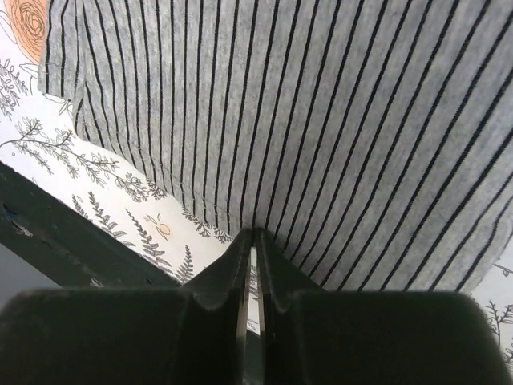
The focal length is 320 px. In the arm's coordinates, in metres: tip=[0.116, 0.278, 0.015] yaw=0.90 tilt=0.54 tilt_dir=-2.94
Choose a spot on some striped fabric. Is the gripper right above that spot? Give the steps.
Striped fabric: at (341, 126)
Spot straight below the gripper: (257, 232)
Offset right in the image ~ 0.033 m
Offset up in the image ~ 0.058 m
Image right, in the arm's axes = (cos(yaw), sin(yaw)) = (cos(0.90), sin(0.90)) = (0.622, 0.783)
Image up, in the arm's axes = (-sin(yaw), cos(yaw)) = (-0.783, 0.622)
Move = offset right * image right + offset up * image up = 0.033 * (0.622, 0.783) + 0.058 * (-0.783, 0.622) = (-0.025, 0.062) m
Goal = tip + move = (0.116, 0.278) + (-0.025, 0.062) = (0.091, 0.340) m
Distance to move = sqrt((-0.025)**2 + 0.062**2) = 0.067 m
Lined up (within 0.02 m)? 0.067 >= 0.02, so no
